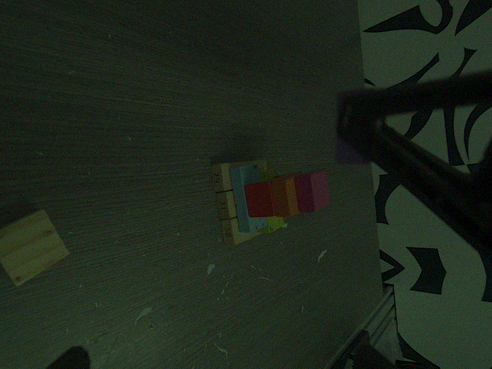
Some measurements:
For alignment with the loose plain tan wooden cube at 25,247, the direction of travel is left.
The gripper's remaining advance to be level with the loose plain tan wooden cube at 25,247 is 0.065 meters.
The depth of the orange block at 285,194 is 0.230 meters.
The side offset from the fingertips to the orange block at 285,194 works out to 0.059 meters right.
